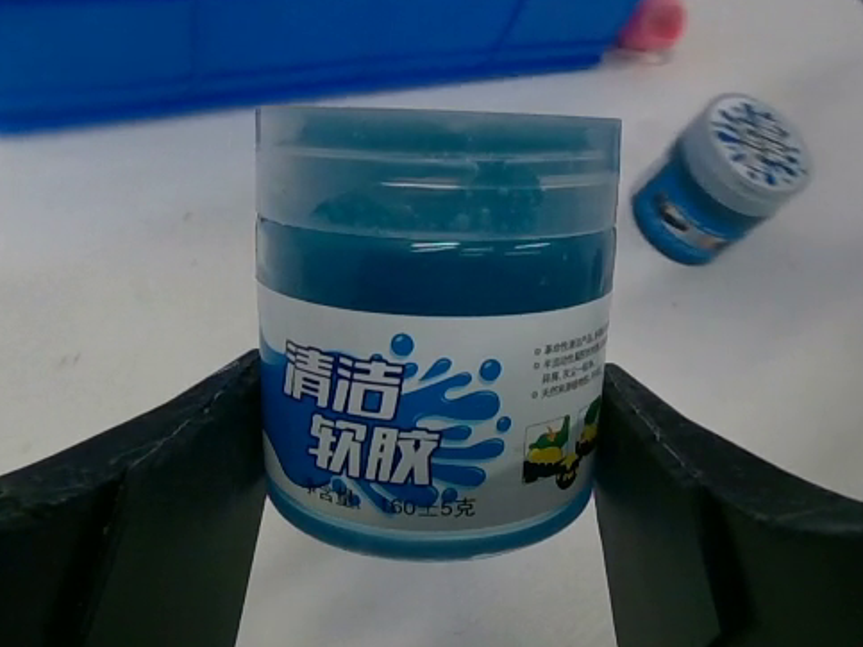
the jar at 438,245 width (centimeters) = 5.7
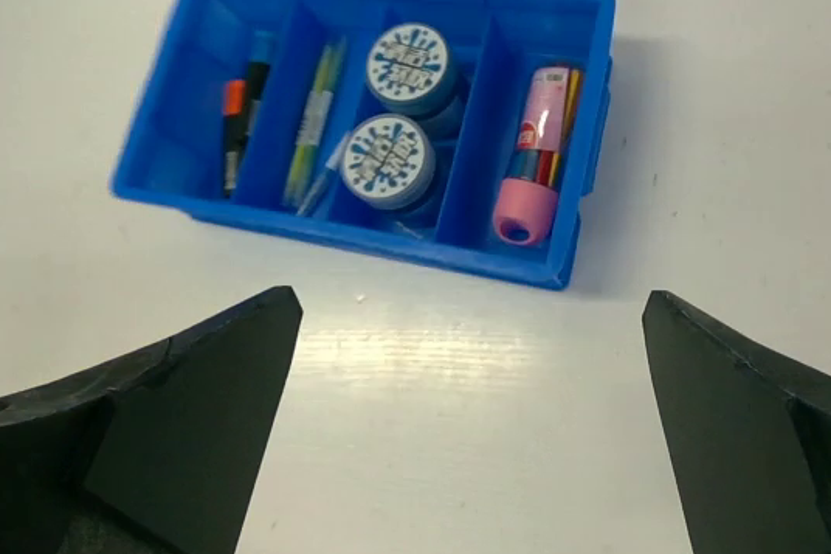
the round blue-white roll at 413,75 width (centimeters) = 6.6
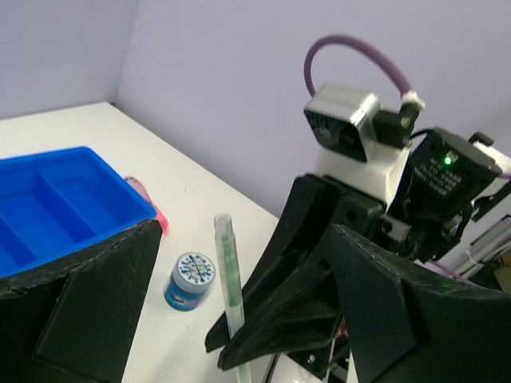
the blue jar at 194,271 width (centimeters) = 5.9
